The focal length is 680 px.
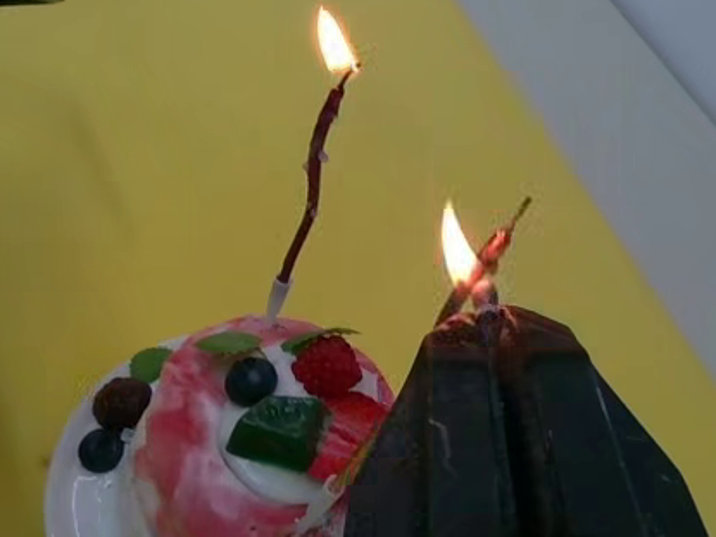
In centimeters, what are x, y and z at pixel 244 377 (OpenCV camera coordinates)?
(-3.1, 3.0, 19.2)

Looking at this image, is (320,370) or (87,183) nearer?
(320,370)

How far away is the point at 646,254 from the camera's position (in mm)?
444

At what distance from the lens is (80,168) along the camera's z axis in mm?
312

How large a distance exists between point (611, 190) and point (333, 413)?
35.1cm

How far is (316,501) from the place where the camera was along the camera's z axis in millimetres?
186

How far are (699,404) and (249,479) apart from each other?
299 millimetres

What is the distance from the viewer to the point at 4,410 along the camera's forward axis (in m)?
0.247

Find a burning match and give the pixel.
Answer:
(489, 247)

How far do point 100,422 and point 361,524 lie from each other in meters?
0.196

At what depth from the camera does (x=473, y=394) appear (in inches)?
2.79

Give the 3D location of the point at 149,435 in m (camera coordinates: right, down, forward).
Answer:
(-0.059, 0.047, 0.199)

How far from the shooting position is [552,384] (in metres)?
0.070

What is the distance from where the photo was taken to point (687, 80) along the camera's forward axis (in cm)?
62.4

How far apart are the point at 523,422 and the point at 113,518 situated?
196 millimetres

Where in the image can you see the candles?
(314,176)

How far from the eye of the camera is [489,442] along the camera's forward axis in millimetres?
66

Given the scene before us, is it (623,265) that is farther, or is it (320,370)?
(623,265)

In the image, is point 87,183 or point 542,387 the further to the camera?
point 87,183

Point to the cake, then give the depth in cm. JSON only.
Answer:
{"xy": [235, 498], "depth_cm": 18.8}
